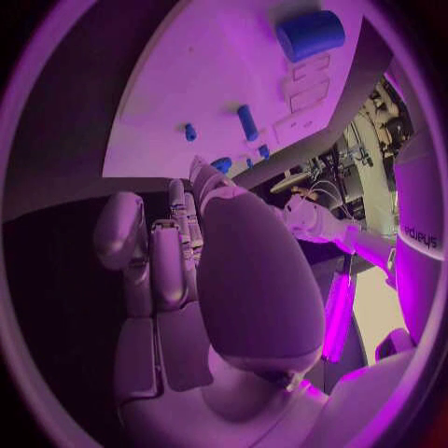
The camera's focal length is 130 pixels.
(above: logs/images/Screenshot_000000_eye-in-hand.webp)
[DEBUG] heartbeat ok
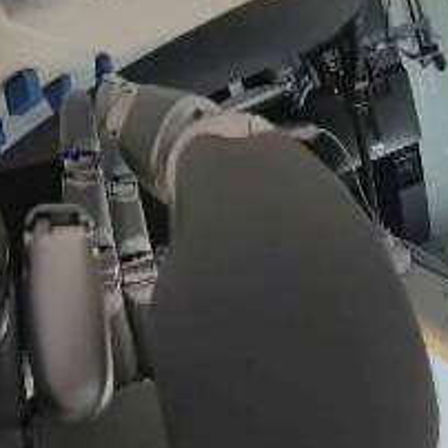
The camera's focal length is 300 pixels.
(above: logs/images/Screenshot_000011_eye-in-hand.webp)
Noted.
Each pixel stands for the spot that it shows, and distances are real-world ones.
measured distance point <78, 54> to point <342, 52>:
0.60 m
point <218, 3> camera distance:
0.20 m
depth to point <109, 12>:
0.14 m
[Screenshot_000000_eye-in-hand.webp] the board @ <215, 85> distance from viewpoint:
0.10 m
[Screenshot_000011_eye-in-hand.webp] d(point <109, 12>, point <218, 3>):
0.09 m
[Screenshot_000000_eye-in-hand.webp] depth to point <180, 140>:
0.17 m
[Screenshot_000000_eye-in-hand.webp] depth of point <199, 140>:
0.19 m
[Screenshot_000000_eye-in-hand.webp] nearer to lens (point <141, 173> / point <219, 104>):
point <219, 104>
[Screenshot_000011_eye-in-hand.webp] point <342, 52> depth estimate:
0.60 m
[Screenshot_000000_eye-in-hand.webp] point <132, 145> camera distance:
0.13 m
